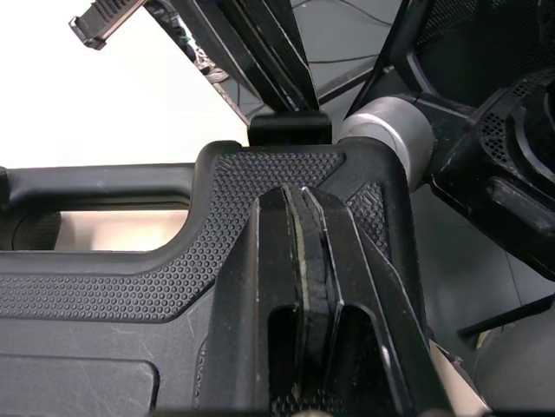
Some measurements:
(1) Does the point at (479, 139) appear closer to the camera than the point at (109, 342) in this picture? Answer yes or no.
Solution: No.
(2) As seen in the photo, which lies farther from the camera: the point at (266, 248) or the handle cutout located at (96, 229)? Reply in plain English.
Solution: Probably the handle cutout located at (96, 229).
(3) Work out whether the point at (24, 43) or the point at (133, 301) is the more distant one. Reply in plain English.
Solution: Probably the point at (24, 43).
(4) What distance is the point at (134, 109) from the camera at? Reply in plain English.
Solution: The point at (134, 109) sits about 20.0 cm away.
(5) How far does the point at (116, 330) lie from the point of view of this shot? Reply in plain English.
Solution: That's 9.0 cm.
